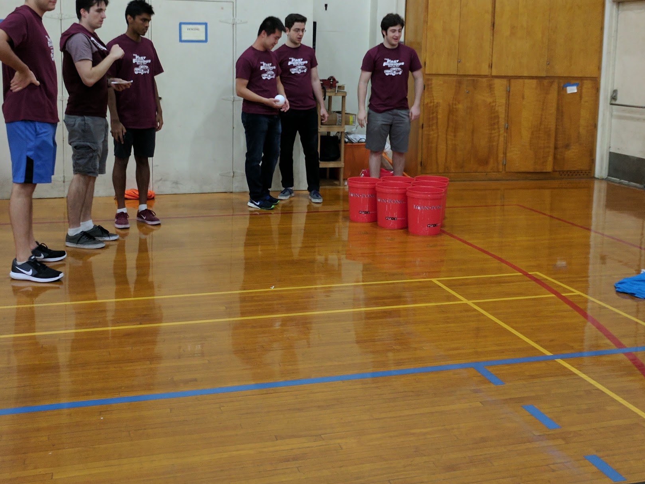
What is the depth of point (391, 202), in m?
5.469
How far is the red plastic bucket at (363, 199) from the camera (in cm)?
564.8
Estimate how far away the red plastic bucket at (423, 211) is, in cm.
530.1
